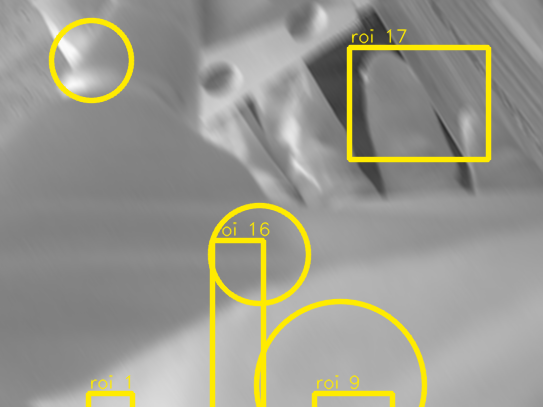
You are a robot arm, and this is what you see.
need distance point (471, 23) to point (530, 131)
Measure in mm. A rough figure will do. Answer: 83 mm
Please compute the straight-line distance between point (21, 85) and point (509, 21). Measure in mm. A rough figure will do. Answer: 805 mm
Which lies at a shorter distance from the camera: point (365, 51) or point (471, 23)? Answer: Point (471, 23)
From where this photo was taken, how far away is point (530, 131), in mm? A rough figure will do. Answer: 283 mm
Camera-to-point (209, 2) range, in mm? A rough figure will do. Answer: 126 mm
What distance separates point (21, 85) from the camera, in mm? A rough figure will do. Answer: 814 mm
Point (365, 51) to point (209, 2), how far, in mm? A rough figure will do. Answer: 683 mm
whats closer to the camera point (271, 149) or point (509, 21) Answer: Point (271, 149)
